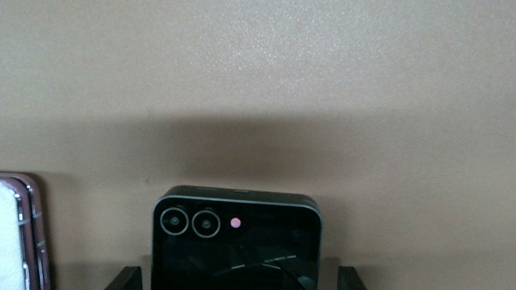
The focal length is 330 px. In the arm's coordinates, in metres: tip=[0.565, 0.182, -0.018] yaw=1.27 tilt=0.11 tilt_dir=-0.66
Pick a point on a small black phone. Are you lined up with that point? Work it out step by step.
Small black phone: at (234, 269)
Where the gripper would land: (240, 274)
Offset right in the image: about 0.000 m
Offset up in the image: about 0.017 m
Image right, in the arm's axes = (cos(yaw), sin(yaw)) = (cos(1.27), sin(1.27)) = (0.296, 0.955)
Image up, in the arm's axes = (-sin(yaw), cos(yaw)) = (-0.955, 0.296)
Move = offset right * image right + offset up * image up = 0.000 * (0.296, 0.955) + 0.017 * (-0.955, 0.296) = (-0.016, 0.005) m
Target = tip + move = (0.565, 0.182) + (-0.016, 0.005) = (0.549, 0.187) m
Length of the move = sqrt((-0.016)^2 + 0.005^2) = 0.017 m
Lined up (within 0.02 m)? 0.017 < 0.02, so yes
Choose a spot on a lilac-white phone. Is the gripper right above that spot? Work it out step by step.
Lilac-white phone: at (9, 257)
Where the gripper would land: (240, 274)
Offset right in the image: about -0.096 m
Offset up in the image: about 0.022 m
Image right, in the arm's axes = (cos(yaw), sin(yaw)) = (cos(1.27), sin(1.27)) = (0.296, 0.955)
Image up, in the arm's axes = (-sin(yaw), cos(yaw)) = (-0.955, 0.296)
Move = offset right * image right + offset up * image up = -0.096 * (0.296, 0.955) + 0.022 * (-0.955, 0.296) = (-0.049, -0.085) m
Target = tip + move = (0.565, 0.182) + (-0.049, -0.085) = (0.516, 0.097) m
Length of the move = sqrt((-0.049)^2 + (-0.085)^2) = 0.098 m
Lined up (within 0.02 m)? 0.098 >= 0.02, so no
